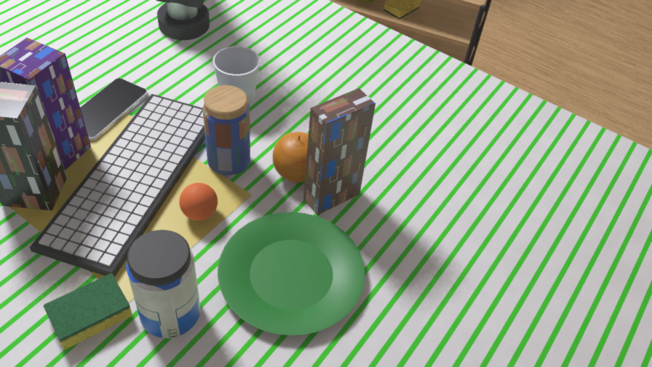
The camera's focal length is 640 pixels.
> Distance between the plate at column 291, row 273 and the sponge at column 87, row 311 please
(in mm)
276 mm
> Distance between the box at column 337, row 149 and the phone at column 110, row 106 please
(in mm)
446 mm
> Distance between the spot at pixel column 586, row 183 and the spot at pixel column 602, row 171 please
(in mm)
48 mm
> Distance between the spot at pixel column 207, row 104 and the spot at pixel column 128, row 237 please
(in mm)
223 mm
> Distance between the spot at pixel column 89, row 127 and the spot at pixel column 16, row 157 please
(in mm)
206 mm
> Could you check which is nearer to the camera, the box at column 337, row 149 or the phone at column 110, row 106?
the box
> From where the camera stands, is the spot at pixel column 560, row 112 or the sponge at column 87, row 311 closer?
the sponge at column 87, row 311
